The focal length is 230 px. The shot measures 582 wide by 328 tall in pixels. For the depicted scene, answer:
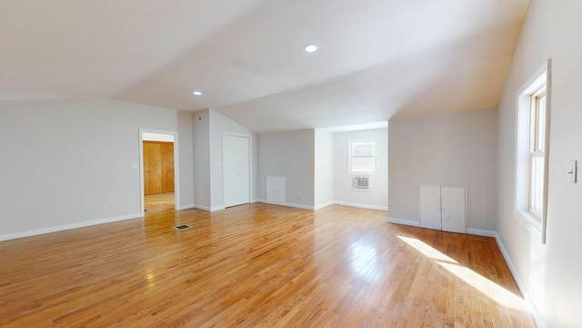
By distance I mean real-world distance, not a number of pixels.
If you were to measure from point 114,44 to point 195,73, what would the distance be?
1273mm

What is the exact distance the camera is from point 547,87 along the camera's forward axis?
1.69m

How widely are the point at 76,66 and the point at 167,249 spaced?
99.4 inches

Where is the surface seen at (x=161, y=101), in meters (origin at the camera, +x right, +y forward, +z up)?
(-2.78, 5.01, 1.33)

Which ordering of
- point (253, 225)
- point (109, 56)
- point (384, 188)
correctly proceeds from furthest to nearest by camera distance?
point (384, 188)
point (253, 225)
point (109, 56)

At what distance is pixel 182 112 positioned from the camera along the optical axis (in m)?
6.08

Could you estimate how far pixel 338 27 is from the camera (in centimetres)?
224

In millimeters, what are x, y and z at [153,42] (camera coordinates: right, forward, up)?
(-1355, 2299, 1194)

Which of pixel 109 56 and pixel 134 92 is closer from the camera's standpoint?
pixel 109 56

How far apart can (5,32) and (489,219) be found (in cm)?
611

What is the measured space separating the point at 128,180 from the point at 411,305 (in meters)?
5.64

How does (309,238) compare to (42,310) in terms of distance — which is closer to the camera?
(42,310)

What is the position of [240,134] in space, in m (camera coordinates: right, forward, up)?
(-1.44, 6.68, 0.84)

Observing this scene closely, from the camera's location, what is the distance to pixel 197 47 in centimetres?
262

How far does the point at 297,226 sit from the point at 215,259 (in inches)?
75.3

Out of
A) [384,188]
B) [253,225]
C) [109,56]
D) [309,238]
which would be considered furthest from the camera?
[384,188]

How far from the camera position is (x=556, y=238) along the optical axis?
154 cm

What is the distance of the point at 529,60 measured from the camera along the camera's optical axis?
2.10 meters

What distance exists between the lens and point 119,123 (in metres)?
5.00

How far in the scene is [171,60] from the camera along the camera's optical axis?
9.50 feet

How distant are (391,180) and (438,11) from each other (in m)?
3.36

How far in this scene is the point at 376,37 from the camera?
240 cm

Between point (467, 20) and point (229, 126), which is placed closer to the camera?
point (467, 20)
